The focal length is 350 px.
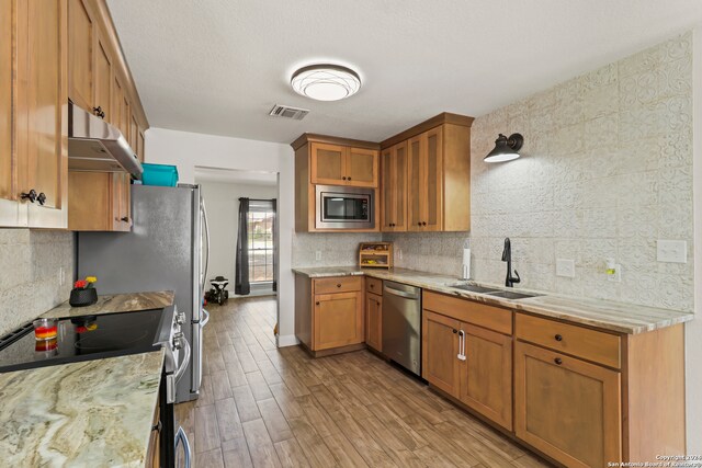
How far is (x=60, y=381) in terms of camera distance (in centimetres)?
106

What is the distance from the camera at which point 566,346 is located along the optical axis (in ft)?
6.03

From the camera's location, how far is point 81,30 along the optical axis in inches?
56.2

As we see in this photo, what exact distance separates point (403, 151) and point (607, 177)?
1.91 metres

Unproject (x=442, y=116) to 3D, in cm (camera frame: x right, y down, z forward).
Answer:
(82, -105, 309)

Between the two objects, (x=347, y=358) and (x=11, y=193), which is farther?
(x=347, y=358)

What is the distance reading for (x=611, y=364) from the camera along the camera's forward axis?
1653 millimetres

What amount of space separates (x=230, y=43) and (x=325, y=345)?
2863 millimetres

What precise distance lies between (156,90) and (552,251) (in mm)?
3124

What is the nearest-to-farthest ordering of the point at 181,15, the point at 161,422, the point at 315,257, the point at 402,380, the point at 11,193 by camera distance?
the point at 11,193 → the point at 161,422 → the point at 181,15 → the point at 402,380 → the point at 315,257

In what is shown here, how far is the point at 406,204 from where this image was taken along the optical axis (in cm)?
365

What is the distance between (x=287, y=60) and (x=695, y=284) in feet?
8.46

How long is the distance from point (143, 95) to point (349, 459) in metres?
2.93

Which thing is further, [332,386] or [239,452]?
[332,386]

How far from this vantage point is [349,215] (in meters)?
3.97

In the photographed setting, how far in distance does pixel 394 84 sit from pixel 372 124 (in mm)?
912

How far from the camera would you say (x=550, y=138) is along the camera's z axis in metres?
2.53

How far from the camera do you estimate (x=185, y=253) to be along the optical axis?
2672 mm

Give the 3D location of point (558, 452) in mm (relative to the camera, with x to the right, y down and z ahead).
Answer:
(1134, 1191, 1889)

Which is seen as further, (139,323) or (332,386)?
(332,386)

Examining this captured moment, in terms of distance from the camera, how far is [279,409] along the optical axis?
262cm

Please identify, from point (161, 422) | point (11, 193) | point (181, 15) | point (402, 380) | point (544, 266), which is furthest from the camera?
point (402, 380)

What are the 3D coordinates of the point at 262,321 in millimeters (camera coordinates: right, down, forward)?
(-1329, 1321, 5211)
